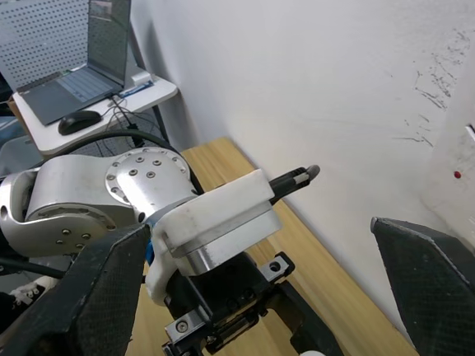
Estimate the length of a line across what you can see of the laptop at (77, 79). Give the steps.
True span: about 35.5 cm
Opposite edges: (42, 123), (129, 15)
Apparent span = sqrt((129 - 42)^2 + (123 - 15)^2) = 139 px
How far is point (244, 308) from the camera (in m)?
0.159
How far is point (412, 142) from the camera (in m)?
0.228
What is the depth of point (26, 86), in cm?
99.2
